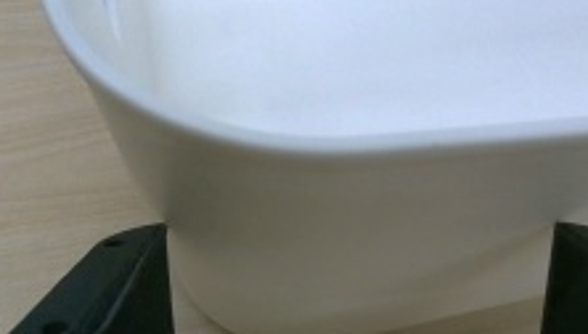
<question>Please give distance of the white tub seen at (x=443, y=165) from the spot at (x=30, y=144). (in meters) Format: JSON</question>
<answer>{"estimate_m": 0.148}</answer>
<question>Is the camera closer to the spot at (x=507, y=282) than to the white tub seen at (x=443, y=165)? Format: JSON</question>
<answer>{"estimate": false}</answer>
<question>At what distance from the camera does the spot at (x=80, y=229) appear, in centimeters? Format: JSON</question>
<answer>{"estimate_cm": 16.6}</answer>
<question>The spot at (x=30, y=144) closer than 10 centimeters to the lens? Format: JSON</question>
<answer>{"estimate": false}</answer>
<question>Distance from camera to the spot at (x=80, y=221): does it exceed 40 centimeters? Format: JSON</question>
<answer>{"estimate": false}</answer>
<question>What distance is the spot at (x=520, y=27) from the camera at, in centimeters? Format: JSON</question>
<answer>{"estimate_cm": 21.4}</answer>
